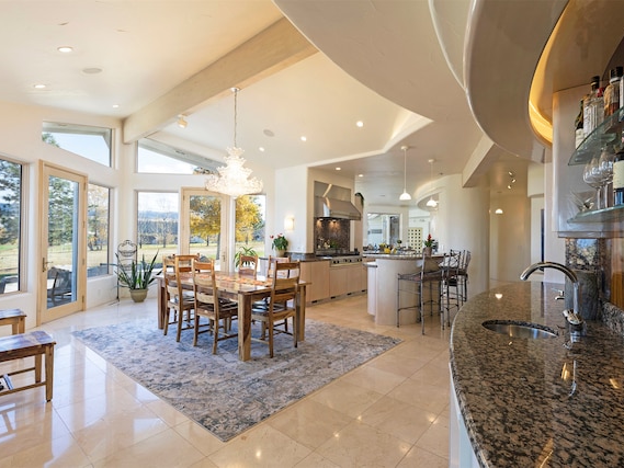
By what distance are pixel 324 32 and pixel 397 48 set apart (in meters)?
0.51

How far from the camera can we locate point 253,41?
12.8 feet

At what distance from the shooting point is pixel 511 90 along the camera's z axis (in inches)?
54.6

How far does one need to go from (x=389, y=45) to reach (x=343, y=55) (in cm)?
32

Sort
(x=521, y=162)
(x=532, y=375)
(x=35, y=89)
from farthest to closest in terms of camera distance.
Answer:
(x=521, y=162) > (x=35, y=89) > (x=532, y=375)

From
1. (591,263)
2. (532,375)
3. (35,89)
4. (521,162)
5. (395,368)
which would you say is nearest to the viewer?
(532,375)

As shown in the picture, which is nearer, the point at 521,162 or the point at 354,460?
the point at 354,460

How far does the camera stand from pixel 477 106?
1604 mm

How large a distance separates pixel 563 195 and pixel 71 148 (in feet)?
23.3

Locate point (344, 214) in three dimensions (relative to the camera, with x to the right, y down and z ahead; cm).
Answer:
(77, -46, 766)

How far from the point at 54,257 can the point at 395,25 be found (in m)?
6.07

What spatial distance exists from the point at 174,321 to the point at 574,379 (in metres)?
5.18

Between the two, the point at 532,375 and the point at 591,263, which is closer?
the point at 532,375

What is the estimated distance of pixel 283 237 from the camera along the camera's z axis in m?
7.41

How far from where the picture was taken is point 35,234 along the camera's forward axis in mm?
5028

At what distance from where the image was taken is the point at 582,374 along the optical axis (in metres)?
1.03

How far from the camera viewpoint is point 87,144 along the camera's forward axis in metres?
6.40

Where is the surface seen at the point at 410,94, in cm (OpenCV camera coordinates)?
(90, -126, 298)

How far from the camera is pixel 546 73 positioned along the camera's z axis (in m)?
1.57

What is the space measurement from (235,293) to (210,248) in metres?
4.32

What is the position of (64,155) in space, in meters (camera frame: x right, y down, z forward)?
(-4.09, -1.31, 5.67)

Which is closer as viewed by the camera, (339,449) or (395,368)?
(339,449)

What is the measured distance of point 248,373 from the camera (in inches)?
133
